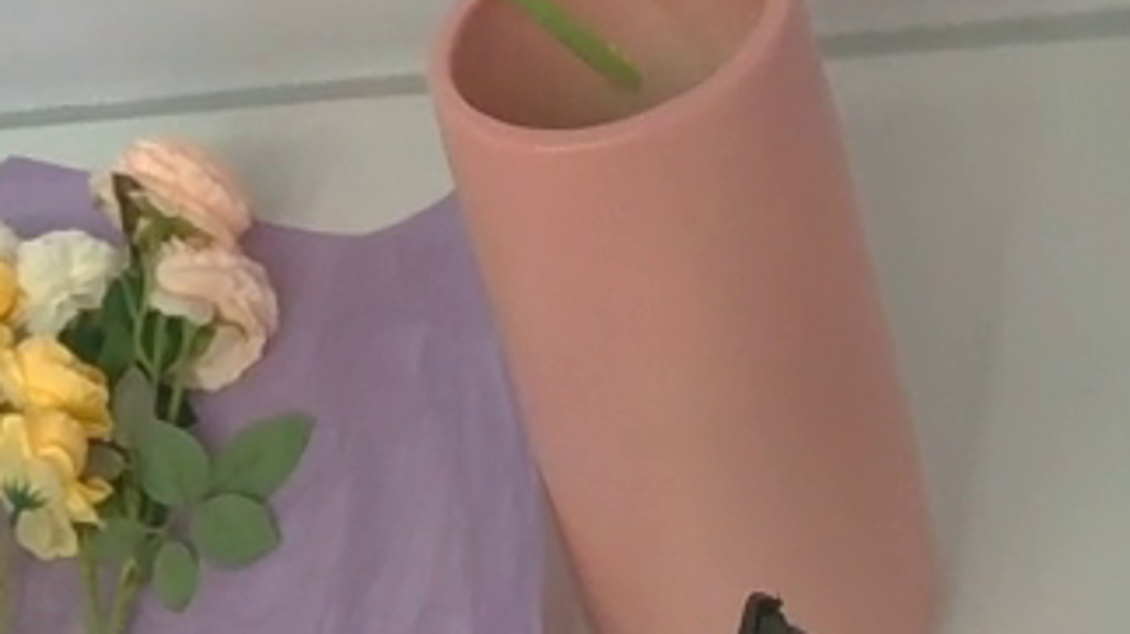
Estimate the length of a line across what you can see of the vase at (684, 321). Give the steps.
Real size ≈ 9.6 cm
Endpoints: (512, 371), (872, 267)
Size in pixels = √((872 − 512)² + (371 − 267)²) = 375 px
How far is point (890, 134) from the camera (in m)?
0.67
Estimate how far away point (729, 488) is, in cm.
40.7
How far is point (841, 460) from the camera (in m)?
0.41
